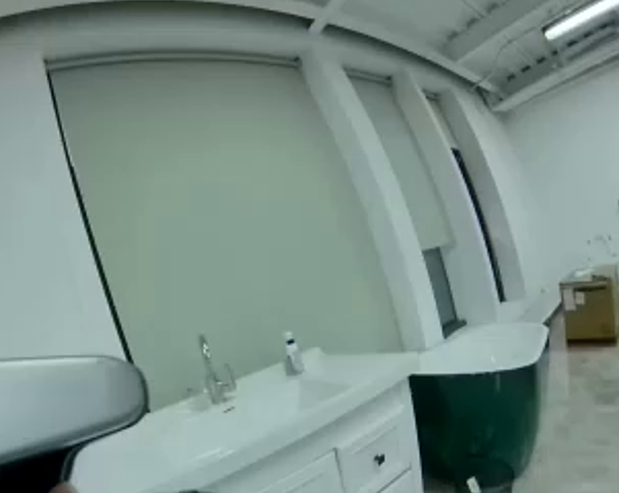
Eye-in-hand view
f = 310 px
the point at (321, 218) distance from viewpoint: 177.8 centimeters
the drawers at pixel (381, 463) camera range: 79.5 centimeters
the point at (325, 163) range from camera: 194.4 centimeters
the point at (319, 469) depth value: 67.5 centimeters
